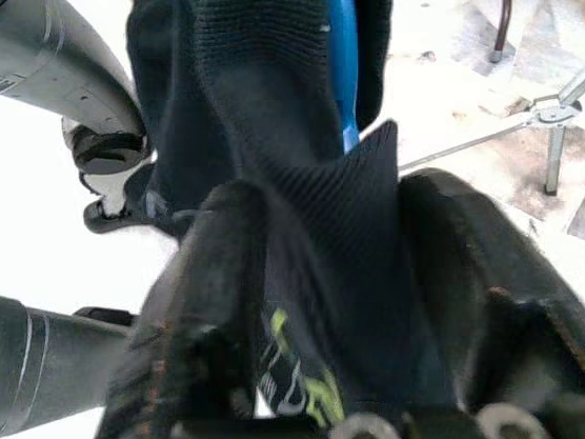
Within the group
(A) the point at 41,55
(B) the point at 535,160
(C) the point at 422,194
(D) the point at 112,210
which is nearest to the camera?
(C) the point at 422,194

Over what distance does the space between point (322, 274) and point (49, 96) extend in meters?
0.399

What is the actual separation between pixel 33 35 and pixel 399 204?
0.356 m

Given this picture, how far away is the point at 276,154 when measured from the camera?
8.0 cm

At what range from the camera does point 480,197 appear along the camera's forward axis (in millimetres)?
74

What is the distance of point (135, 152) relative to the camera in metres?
0.512

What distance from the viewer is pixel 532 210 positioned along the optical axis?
3.215 ft

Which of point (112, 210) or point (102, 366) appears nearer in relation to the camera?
point (102, 366)

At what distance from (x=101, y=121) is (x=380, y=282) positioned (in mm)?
444

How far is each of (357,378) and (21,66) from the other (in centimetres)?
37.3

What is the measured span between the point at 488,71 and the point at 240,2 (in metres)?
1.182

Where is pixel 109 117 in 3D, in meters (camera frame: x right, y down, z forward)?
(-0.193, -0.108, 0.456)

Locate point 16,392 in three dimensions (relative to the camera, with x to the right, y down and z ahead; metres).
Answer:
(-0.176, 0.110, 0.280)

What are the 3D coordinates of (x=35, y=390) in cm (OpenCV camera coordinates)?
(-17.2, 11.4, 29.3)

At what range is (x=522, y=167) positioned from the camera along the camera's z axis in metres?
1.009

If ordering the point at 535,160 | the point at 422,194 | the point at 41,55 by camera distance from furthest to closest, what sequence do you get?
the point at 535,160
the point at 41,55
the point at 422,194

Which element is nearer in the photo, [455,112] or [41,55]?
[41,55]

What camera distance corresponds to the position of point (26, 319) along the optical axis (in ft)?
0.954

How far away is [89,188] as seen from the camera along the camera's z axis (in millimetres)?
596

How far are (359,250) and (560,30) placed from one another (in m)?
1.409

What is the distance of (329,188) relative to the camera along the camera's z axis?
0.076m

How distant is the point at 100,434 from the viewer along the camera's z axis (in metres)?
0.064

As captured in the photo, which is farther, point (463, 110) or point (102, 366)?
point (463, 110)
